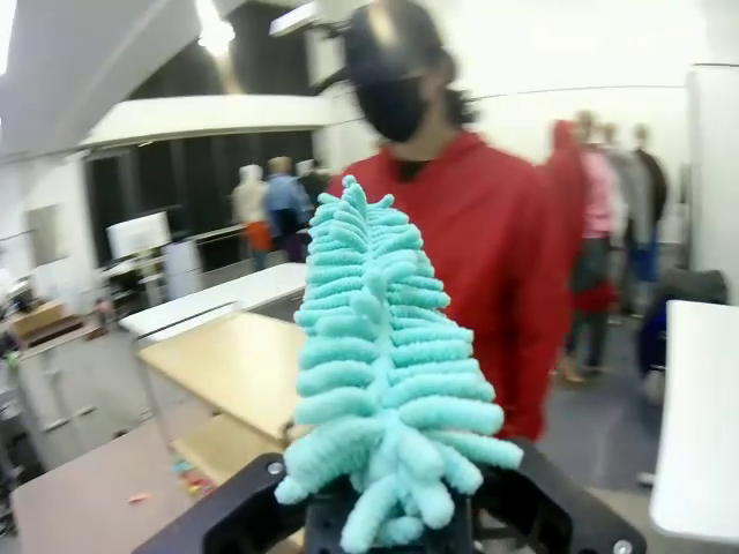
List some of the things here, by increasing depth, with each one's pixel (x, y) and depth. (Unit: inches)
black face mask: [395, 109]; 23.3 in
clothed mannequin: [484, 215]; 25.0 in
red hoodie: [483, 214]; 25.0 in
cardboard box: [49, 313]; 73.3 in
red hoodie: [565, 170]; 81.6 in
clothed mannequin: [596, 154]; 82.5 in
clothed mannequin: [590, 286]; 86.3 in
clothed mannequin: [634, 181]; 102.3 in
clothed mannequin: [657, 182]; 103.7 in
clothed mannequin: [288, 206]; 151.6 in
white monitor: [128, 238]; 173.1 in

